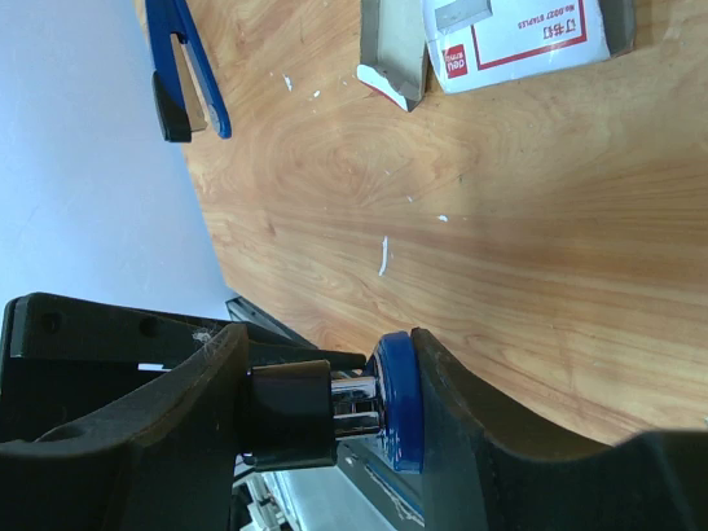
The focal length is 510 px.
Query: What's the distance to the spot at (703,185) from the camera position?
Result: 13.0 cm
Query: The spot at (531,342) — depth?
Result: 20.9 cm
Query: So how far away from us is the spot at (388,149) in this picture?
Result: 25.6 cm
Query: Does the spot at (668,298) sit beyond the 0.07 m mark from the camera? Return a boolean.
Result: True
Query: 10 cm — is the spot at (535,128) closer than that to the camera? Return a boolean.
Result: False
